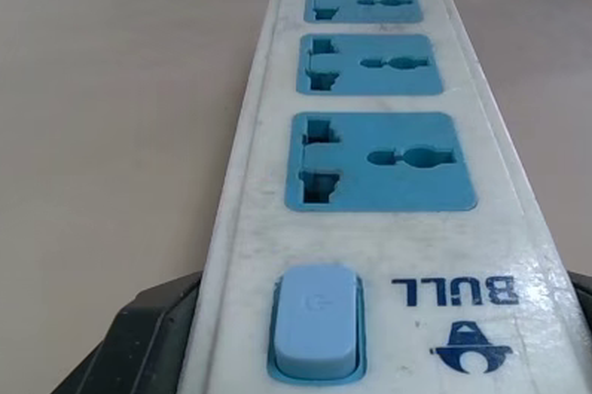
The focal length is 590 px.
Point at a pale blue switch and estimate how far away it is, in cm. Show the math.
Location: (317, 314)
Endpoints: (275, 322), (359, 322)
Apparent size = 359 − 275 = 84 px
True size ≈ 1.1 cm
Depth = focal length × true size ÷ apparent size = 590 × 1.1 ÷ 84 = 7.7 cm
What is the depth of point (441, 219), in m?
0.098
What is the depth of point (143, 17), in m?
0.233
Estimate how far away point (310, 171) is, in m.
0.109
